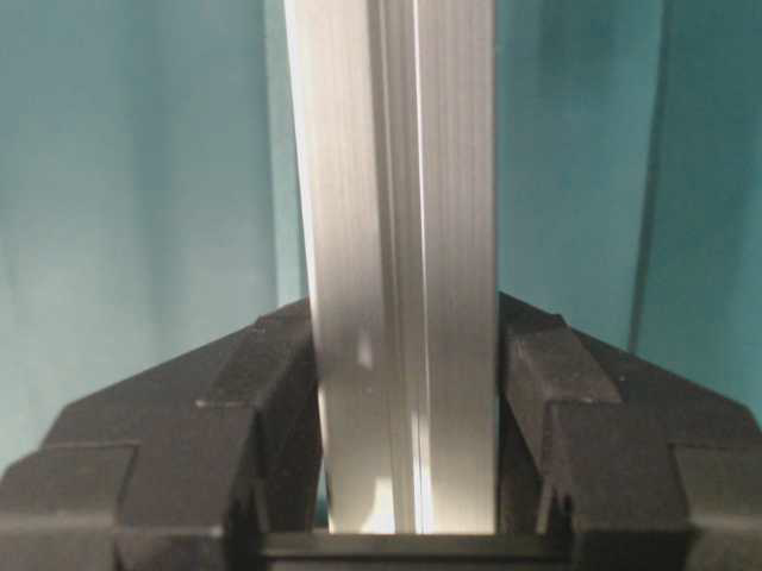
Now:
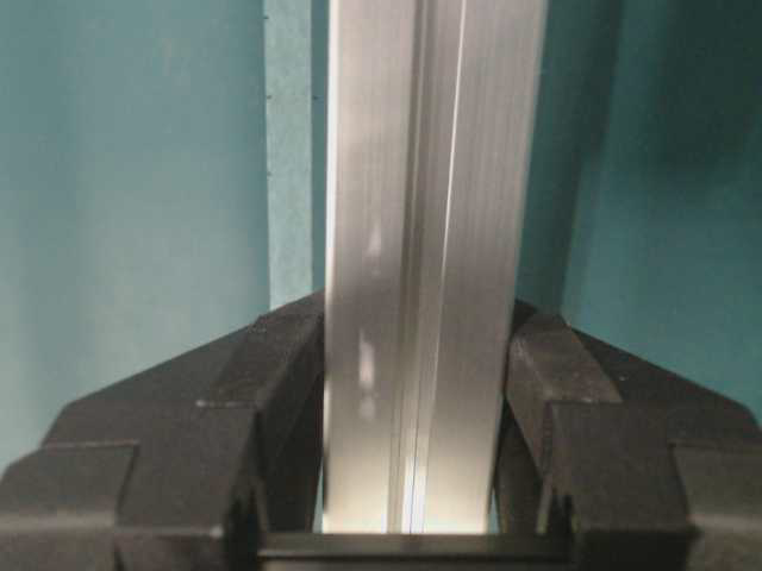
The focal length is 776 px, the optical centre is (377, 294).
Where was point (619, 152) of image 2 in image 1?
hidden
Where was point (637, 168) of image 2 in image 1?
hidden
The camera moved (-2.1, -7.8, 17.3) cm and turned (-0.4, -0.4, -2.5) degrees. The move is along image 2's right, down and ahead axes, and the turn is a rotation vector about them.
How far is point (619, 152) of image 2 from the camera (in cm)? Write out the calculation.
Match in image 1: hidden, so can't triangulate
Estimated depth ≈ 20.2 cm
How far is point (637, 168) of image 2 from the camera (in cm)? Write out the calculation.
Match in image 1: hidden, so can't triangulate
Estimated depth ≈ 20.3 cm
